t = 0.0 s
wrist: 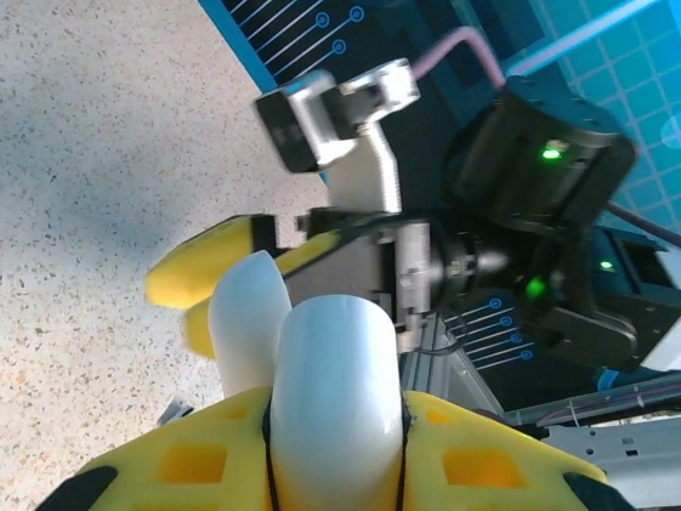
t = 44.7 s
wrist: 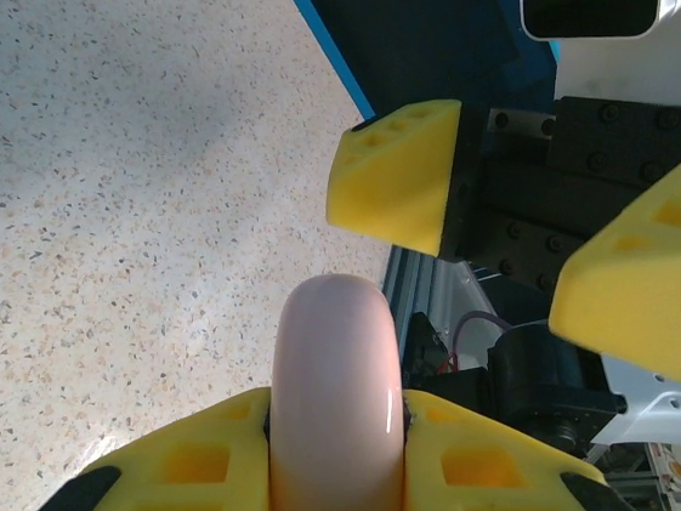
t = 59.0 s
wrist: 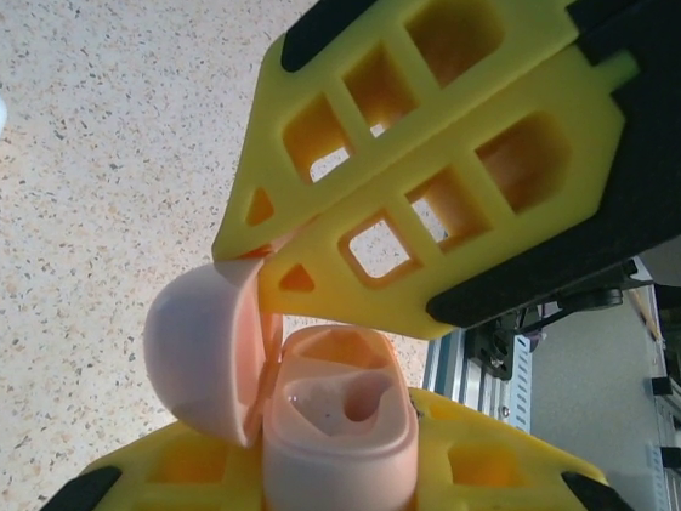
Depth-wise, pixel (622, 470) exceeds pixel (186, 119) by 295 mm.
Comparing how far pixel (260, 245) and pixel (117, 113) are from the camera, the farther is pixel (117, 113).
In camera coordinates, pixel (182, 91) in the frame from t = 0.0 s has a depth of 436 mm.
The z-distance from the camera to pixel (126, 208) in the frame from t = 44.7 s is 228 mm.
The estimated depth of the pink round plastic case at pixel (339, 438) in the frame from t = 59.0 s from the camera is 57 mm.
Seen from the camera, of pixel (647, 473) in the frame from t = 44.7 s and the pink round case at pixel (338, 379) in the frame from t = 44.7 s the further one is pixel (647, 473) in the frame from t = 44.7 s.
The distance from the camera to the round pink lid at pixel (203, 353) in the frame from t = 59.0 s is 57 mm.
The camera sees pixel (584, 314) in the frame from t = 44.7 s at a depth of 87 mm.
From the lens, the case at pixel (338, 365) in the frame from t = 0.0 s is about 70 mm away.
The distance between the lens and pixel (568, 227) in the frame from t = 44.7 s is 163 mm.
